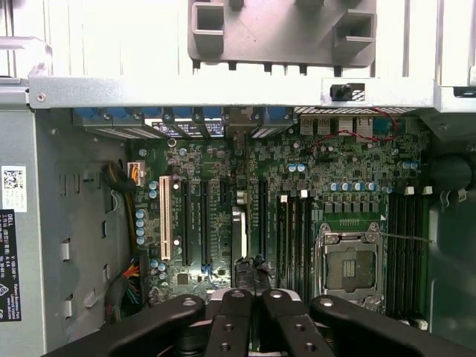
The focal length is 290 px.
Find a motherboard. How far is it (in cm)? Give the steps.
Position in the image: (293, 202)
Edge pixels: (136, 210), (388, 213)
Span in pixels = sqrt((388 - 136)**2 + (213 - 210)**2) = 252 px
Physical span ~ 27.2 cm
Distance = focal length * physical span / span in pixels = 290 * 27.2 / 252 = 31.3 cm
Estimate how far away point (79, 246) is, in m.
0.209
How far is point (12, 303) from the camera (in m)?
0.165
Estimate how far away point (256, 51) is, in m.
0.320
